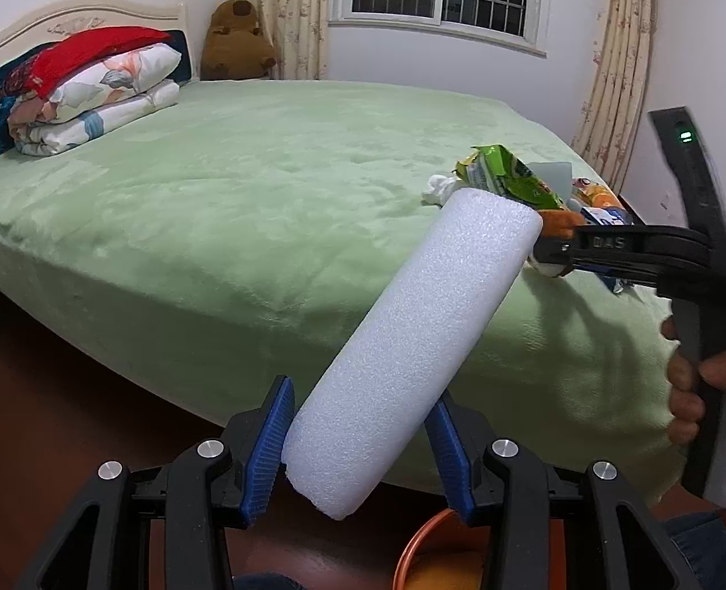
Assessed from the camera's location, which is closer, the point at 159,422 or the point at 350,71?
the point at 159,422

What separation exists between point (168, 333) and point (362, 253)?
22.2 centimetres

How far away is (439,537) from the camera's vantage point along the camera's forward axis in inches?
15.82

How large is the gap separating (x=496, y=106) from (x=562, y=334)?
55.16 inches

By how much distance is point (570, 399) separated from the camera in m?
0.24

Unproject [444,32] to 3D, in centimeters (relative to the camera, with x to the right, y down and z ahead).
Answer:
(55.6, -177.0, 183.2)

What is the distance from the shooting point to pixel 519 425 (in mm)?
264

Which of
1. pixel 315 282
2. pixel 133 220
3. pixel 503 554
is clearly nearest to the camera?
pixel 503 554

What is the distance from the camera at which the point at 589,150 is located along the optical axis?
6.147 feet

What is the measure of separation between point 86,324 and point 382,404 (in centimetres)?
50.4

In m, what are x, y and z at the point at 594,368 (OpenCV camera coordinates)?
(0.186, 0.058, 0.231)

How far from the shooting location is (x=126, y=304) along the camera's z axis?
324mm

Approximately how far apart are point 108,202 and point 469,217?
0.45m

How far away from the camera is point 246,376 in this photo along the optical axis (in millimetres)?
326

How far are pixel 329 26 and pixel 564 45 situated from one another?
1.64 metres

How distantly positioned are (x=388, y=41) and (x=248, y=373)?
2.46 m

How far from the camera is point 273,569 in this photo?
0.45 metres

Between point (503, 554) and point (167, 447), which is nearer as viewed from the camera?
point (503, 554)

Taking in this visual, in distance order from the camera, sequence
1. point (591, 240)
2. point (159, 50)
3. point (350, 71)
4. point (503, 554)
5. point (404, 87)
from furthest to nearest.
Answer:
point (350, 71)
point (404, 87)
point (159, 50)
point (591, 240)
point (503, 554)

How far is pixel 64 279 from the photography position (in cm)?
34.4

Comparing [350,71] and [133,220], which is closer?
[133,220]

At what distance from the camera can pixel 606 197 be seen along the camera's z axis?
323 mm

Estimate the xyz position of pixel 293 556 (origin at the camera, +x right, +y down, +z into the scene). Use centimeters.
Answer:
(-11.9, 45.1, 47.2)
